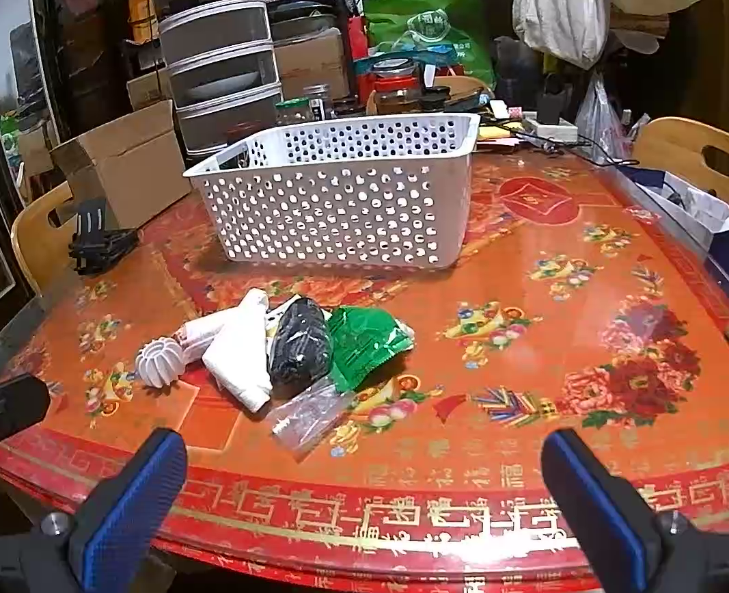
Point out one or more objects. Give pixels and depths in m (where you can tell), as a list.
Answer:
- white perforated basket (340, 201): 0.378 m
- white ribbed ball (160, 362): 0.310 m
- white rolled cloth (242, 351): 0.309 m
- clear plastic bag (307, 416)
- green bag (366, 337): 0.307 m
- red patterned table (574, 318): 0.330 m

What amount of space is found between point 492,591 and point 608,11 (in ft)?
3.546

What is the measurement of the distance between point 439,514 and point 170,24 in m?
0.911

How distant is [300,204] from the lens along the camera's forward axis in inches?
15.44

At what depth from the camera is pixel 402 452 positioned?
25.1 centimetres

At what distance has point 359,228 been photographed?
394 mm

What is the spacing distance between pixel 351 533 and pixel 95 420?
0.246 metres

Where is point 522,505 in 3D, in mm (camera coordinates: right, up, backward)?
(90, -118, -205)

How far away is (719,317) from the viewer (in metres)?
0.292

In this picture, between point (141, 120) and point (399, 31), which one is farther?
point (399, 31)

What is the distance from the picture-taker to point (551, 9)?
747mm

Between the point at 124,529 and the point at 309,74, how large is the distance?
49.69 inches

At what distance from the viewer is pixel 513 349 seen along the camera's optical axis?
31.1cm

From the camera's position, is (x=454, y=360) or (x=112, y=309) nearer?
(x=454, y=360)

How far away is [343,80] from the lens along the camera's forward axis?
1155 mm

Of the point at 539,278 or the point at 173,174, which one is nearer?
the point at 539,278

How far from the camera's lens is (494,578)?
174 millimetres

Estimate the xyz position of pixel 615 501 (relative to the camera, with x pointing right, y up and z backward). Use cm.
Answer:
(5.4, -4.4, -7.0)
